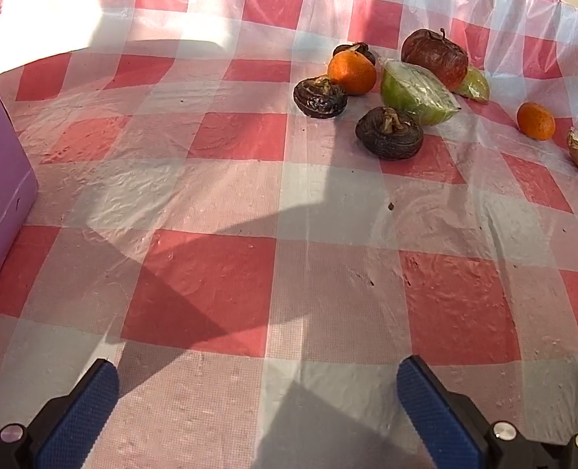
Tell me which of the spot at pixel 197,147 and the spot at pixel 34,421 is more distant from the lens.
The spot at pixel 197,147.

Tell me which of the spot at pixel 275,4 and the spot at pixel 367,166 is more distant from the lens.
The spot at pixel 275,4.

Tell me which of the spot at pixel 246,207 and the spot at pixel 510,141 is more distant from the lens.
The spot at pixel 510,141.

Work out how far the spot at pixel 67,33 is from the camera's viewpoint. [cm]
25.3 centimetres.

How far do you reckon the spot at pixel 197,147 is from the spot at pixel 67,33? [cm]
24.8 centimetres.

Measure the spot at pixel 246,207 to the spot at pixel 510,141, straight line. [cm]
24.3 centimetres.

